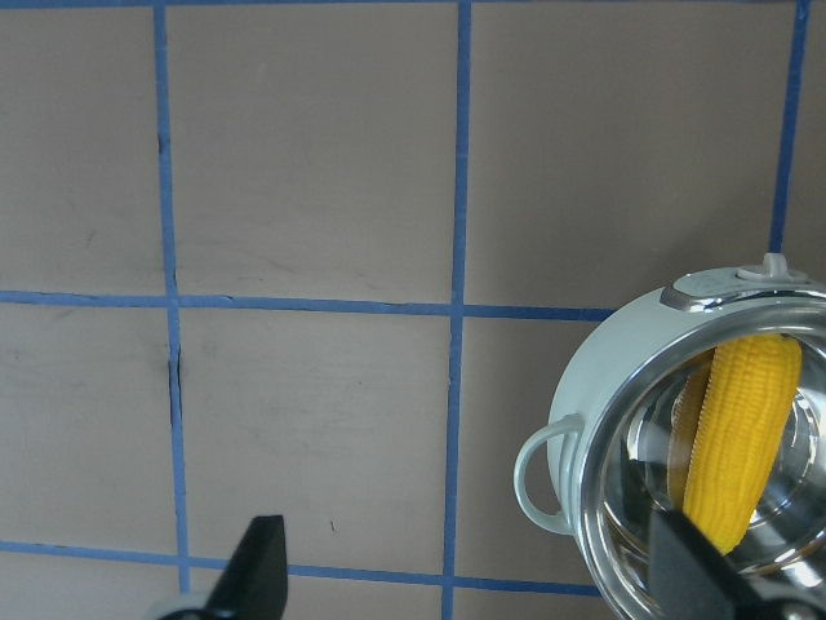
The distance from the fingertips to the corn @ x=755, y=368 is 29.7 cm.
